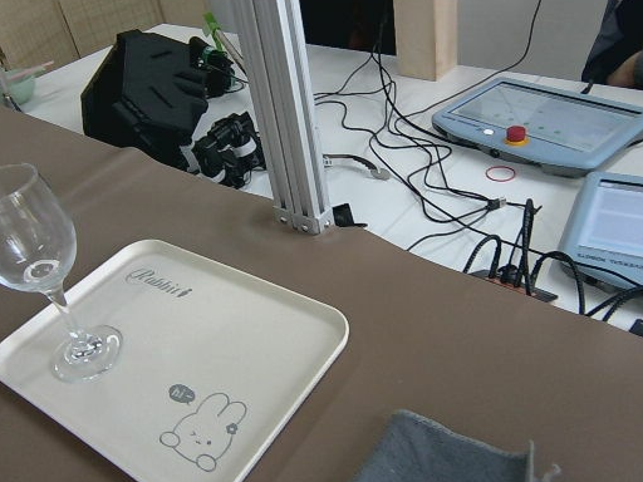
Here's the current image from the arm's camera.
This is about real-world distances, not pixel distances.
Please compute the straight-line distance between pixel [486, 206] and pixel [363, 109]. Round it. ~16 in.
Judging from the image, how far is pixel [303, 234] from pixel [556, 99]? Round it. ~23 in.
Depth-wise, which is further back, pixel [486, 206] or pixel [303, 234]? Pixel [486, 206].
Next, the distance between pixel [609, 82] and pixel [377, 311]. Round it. ~35 in.
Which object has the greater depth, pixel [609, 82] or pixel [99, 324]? Pixel [609, 82].
